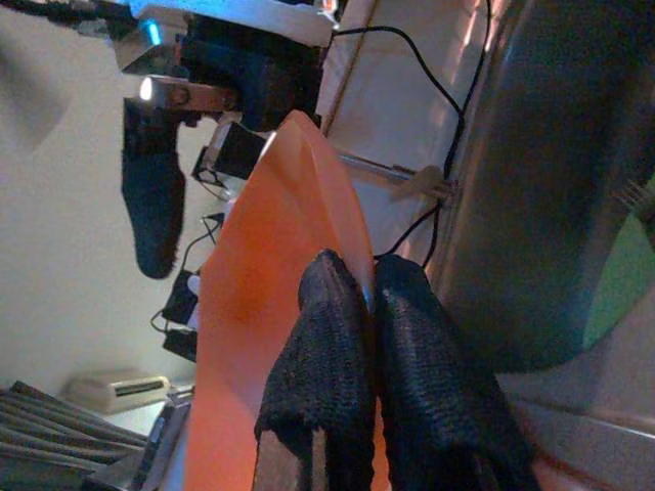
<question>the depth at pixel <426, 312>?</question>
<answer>2.8 inches</answer>
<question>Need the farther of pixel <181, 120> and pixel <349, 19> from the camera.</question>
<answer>Pixel <349, 19></answer>
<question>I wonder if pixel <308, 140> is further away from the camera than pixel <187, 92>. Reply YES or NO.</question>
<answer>NO</answer>
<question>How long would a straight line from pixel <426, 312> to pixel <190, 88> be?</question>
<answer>5.4 inches</answer>
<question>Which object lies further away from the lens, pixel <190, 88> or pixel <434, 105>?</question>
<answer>Pixel <434, 105></answer>
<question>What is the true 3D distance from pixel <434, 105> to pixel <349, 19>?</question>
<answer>7.6 inches</answer>
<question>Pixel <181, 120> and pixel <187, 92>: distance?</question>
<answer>0.5 inches</answer>
